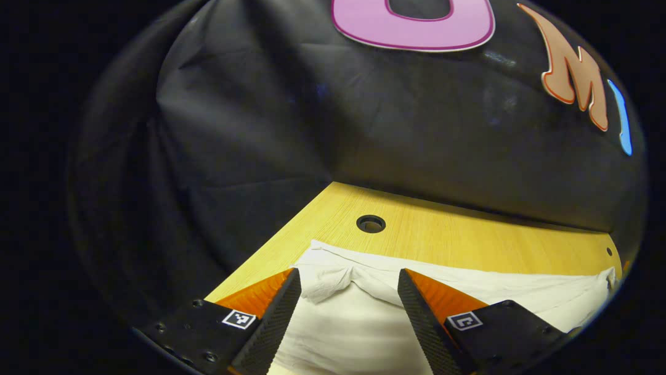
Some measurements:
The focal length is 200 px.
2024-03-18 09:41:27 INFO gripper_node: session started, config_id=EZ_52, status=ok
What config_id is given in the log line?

EZ_52

what's the real distance the spot @ <354, 334> to the spot @ <452, 242>

I get 25.9 cm.

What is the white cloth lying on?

The white cloth is lying on a light wooden surface.

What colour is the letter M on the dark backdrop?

The letter M is a brownish orange.

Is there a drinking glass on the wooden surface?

No, there is no drinking glass on the wooden surface.

In this image, which is closer: the spot @ <354, 334> or the spot @ <452, 242>?

The spot @ <354, 334>, it seems.

